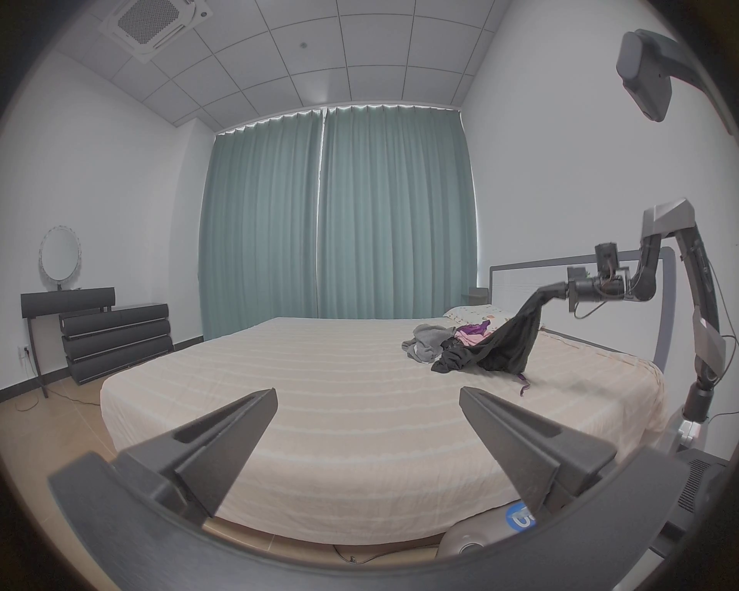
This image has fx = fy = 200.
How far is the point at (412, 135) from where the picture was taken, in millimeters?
1873 millimeters.

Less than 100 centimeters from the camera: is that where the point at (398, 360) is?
Yes.

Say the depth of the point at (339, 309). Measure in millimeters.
That's 2052 millimeters.

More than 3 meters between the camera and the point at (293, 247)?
No.

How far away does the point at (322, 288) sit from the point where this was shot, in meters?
Maybe 2.039 meters.

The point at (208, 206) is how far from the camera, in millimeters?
The point at (208, 206) sits about 2001 millimeters away.

